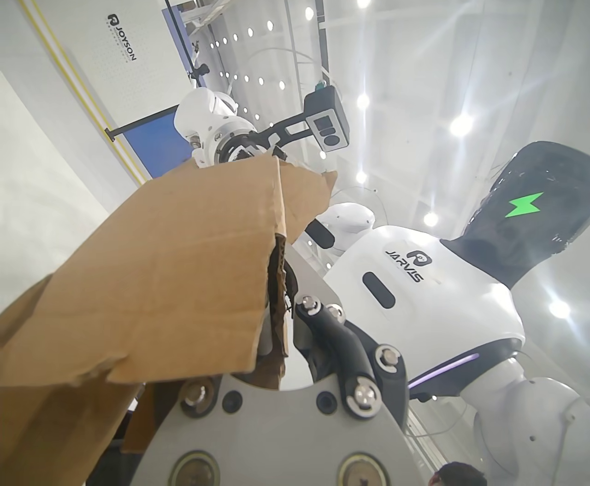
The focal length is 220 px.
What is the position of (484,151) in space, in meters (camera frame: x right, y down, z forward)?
(3.117, -1.476, 3.189)

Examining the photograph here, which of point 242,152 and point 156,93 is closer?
point 242,152

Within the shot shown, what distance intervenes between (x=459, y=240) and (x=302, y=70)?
6.18 m

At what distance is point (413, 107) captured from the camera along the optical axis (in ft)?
12.25

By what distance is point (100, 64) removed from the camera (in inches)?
77.91

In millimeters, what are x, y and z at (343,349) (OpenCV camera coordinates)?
(20, 34, 71)

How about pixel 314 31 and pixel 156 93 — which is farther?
pixel 314 31

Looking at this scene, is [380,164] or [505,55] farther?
[380,164]

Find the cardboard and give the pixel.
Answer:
(175, 276)

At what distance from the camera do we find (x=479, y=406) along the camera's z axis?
0.910 ft

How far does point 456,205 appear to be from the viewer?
3.87 metres

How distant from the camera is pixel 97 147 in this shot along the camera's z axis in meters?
2.21

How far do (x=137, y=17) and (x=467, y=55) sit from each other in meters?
4.06

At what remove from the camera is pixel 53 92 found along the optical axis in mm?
1719

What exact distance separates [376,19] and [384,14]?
0.525 feet

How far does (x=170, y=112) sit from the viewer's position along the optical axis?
2457 millimetres

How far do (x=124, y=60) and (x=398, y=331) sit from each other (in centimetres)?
314.3

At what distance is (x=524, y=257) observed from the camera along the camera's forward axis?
1.154 ft
